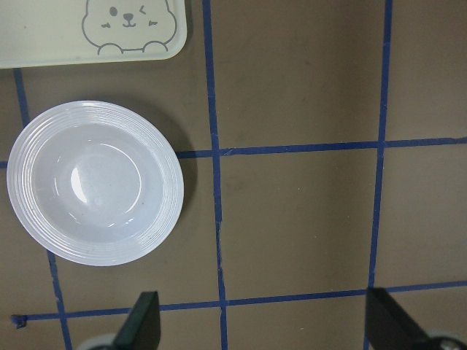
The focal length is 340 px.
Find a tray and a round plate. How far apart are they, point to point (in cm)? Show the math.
Tray: at (44, 44), depth: about 41.8 cm
Round plate: at (30, 219), depth: about 44.5 cm
Gap in the image plane: about 22.3 cm
Depth gap = 44.5 - 41.8 = 2.7 cm
Distance = sqrt(gap in the image plane^2 + depth gap^2) = sqrt(22.3^2 + 2.7^2) = 22.5 cm
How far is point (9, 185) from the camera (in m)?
0.430
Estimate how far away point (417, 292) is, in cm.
55.7
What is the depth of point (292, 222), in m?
0.507
